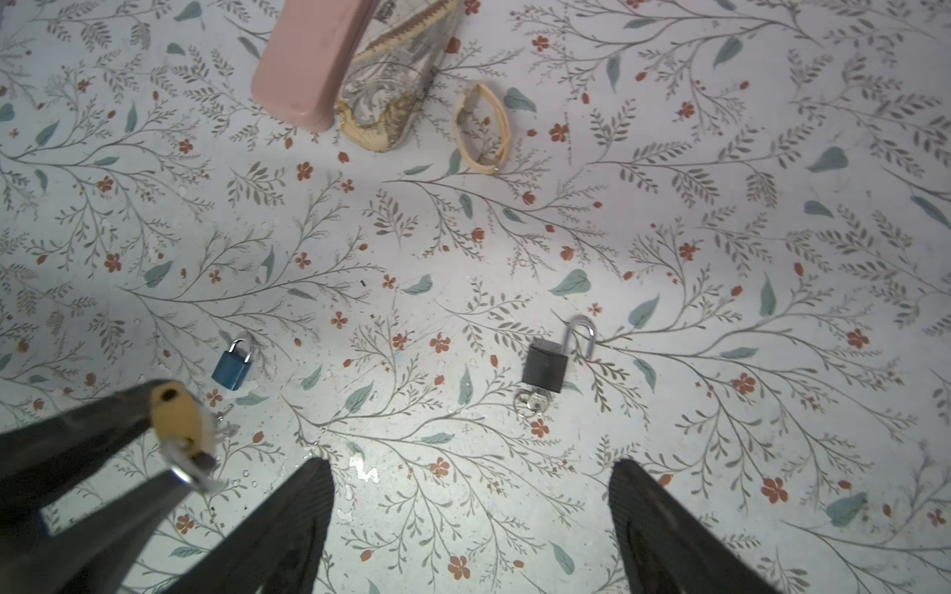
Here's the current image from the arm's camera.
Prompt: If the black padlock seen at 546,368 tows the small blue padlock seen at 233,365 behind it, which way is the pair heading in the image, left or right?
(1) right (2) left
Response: (1)

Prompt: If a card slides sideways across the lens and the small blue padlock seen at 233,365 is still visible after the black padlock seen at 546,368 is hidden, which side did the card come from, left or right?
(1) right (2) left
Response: (1)

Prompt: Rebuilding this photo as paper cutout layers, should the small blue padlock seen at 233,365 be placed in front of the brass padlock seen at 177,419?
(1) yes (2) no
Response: (2)

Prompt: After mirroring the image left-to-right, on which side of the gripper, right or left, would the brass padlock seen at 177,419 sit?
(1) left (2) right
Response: (2)

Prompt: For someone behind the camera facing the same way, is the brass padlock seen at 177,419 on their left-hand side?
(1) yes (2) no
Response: (1)

